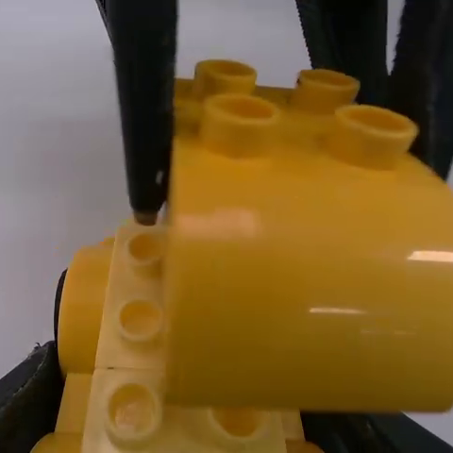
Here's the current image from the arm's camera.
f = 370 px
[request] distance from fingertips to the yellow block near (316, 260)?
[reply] ~6.8 cm
